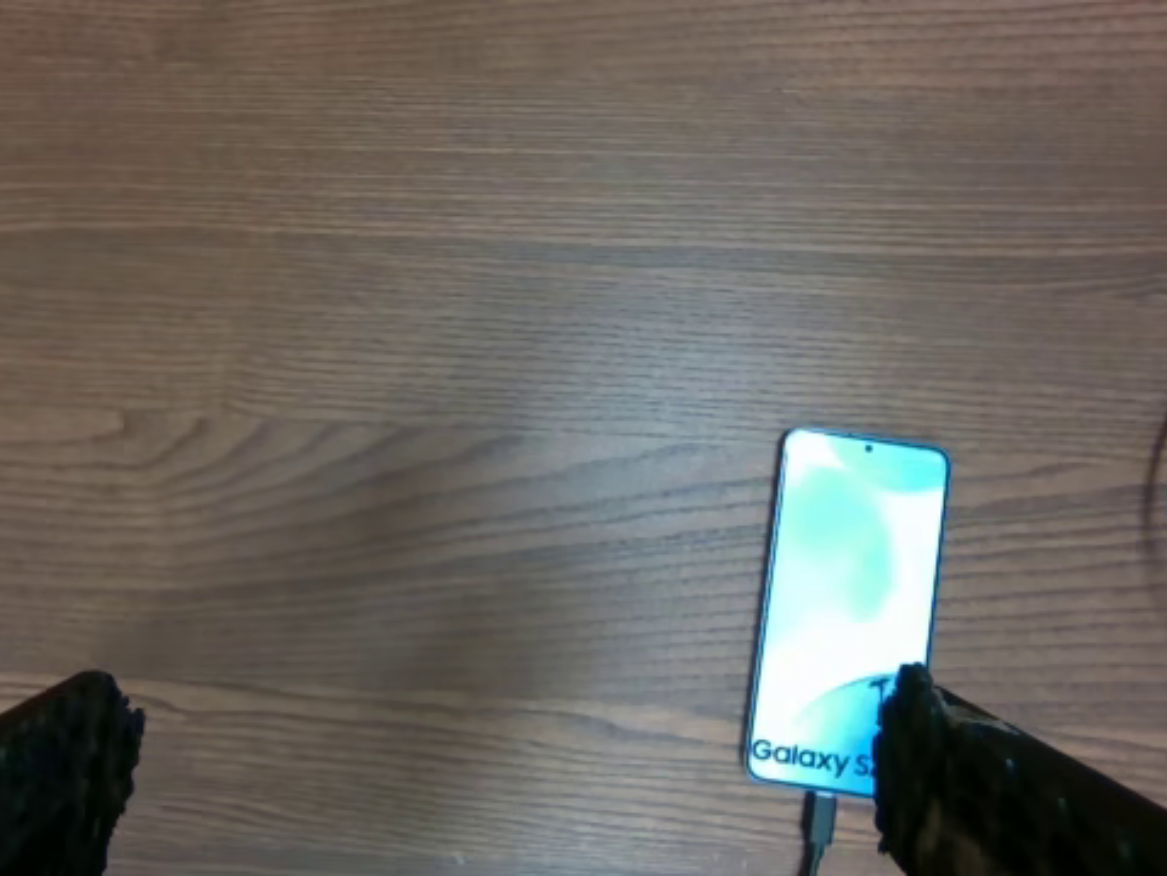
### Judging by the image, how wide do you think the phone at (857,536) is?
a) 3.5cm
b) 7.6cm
b

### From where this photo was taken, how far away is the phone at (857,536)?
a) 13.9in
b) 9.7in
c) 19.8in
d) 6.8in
a

